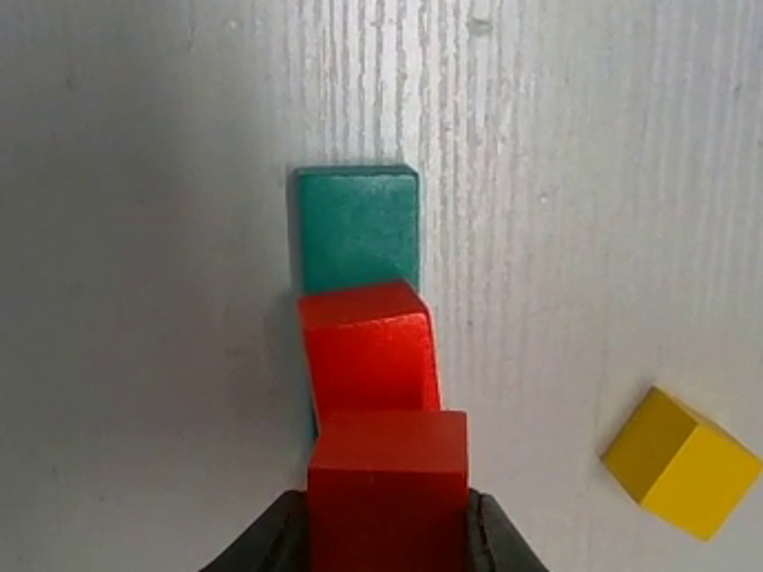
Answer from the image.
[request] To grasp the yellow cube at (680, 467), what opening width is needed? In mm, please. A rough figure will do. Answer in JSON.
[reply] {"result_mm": 34}
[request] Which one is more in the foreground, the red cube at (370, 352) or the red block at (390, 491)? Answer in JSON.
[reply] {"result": "red block"}
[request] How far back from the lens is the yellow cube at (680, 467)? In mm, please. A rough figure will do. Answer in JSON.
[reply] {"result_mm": 211}
